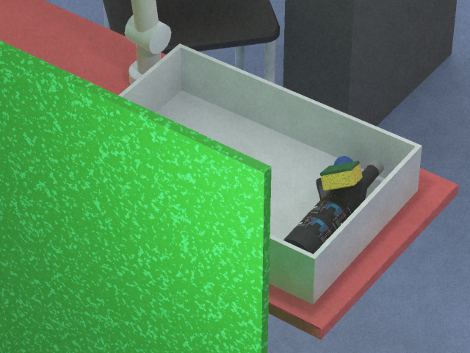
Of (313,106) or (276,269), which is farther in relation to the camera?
(313,106)

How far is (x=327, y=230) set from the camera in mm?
3443

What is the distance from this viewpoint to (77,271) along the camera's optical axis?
10.934 ft

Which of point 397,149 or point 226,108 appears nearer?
point 397,149

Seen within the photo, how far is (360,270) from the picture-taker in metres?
3.46

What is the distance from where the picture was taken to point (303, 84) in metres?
4.96

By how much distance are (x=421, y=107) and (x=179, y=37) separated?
2.883 ft

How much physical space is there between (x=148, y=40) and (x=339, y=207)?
606 mm

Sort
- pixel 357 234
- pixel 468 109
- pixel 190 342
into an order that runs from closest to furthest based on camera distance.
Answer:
pixel 190 342, pixel 357 234, pixel 468 109

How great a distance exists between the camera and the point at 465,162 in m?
5.00

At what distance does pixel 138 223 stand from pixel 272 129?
72.2 cm

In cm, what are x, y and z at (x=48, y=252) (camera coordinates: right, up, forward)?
(-35.4, -14.4, 335.7)

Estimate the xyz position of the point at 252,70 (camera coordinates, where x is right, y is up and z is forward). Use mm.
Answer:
(54, 318, 5318)

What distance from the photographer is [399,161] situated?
3611 mm

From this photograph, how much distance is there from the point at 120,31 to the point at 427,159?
96.6 cm

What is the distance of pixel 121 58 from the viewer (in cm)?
397.4

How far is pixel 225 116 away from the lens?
3815 millimetres
